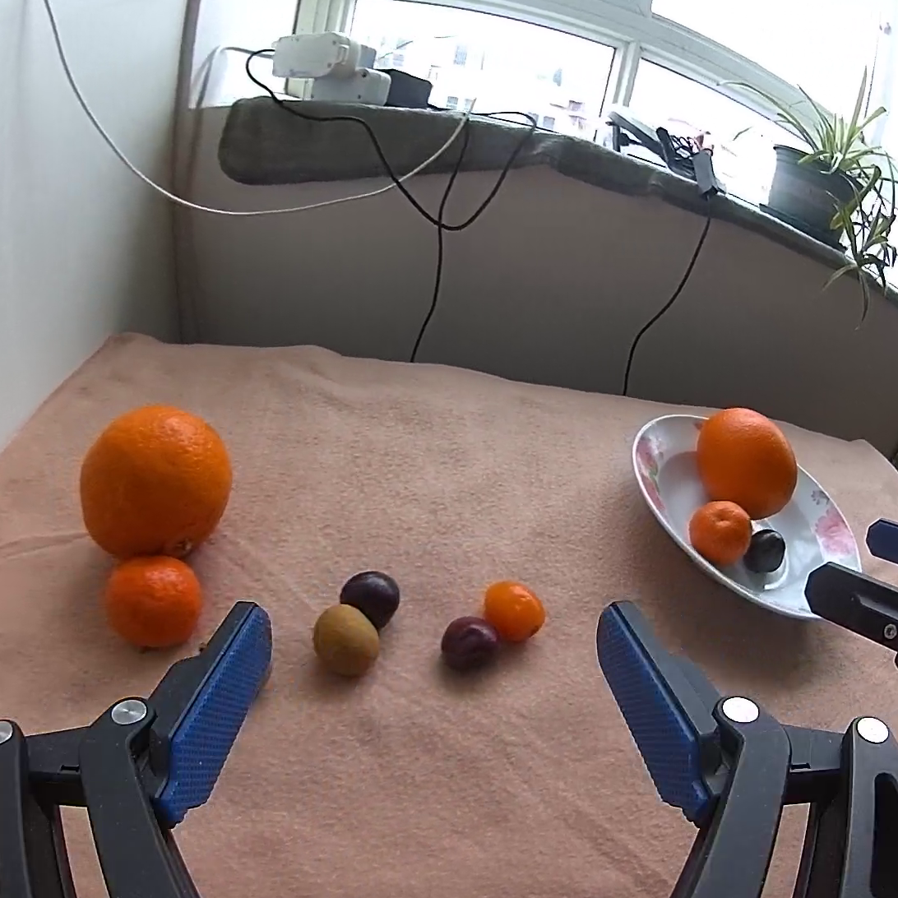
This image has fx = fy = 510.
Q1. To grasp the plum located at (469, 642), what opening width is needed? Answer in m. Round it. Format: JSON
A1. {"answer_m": 0.02}

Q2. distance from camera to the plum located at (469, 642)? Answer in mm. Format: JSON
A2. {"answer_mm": 190}

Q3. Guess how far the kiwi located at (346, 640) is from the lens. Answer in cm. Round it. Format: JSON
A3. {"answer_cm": 18}

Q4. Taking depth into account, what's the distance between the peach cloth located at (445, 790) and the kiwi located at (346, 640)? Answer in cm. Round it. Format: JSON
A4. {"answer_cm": 7}

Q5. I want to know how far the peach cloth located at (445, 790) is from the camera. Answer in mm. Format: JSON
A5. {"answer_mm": 154}

